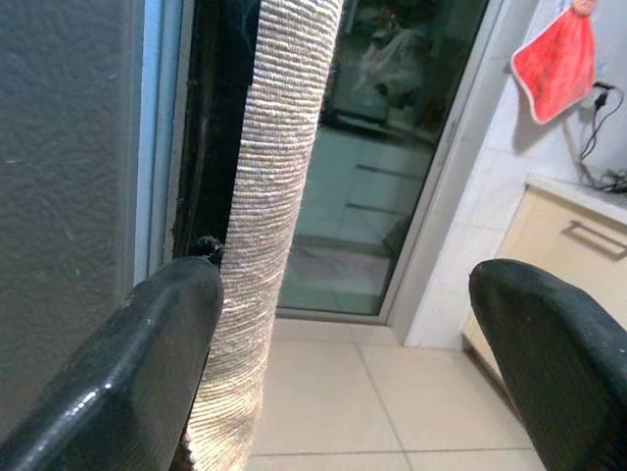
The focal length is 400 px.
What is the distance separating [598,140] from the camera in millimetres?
1069

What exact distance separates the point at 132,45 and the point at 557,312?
10.1 cm

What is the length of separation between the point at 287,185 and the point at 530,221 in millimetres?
1210

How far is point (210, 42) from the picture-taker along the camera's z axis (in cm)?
7.9

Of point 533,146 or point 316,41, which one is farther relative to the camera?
point 533,146

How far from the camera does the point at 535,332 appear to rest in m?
0.074

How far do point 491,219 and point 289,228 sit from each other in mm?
1188

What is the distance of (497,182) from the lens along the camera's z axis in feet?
3.653

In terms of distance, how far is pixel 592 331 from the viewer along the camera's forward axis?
0.206 feet

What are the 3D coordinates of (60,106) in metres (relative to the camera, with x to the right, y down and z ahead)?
(-0.054, -0.027, 0.081)

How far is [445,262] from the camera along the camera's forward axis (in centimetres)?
123.2

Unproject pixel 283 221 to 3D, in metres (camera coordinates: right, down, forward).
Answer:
(-0.009, -0.004, 0.103)

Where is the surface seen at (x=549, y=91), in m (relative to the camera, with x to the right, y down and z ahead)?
(0.576, -0.358, 0.964)

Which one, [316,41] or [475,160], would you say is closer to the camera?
[316,41]

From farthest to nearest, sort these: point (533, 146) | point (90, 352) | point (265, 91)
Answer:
1. point (533, 146)
2. point (265, 91)
3. point (90, 352)

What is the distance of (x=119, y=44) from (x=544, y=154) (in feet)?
4.011

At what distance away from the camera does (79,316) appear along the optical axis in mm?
110

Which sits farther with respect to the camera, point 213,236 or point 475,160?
point 475,160

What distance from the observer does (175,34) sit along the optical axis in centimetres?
8.4

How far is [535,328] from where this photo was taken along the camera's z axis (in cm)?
7.4

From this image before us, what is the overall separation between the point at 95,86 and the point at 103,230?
3.2 cm

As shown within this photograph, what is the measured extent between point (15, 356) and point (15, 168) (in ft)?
0.228

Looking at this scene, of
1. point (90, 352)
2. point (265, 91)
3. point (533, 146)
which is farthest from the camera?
point (533, 146)
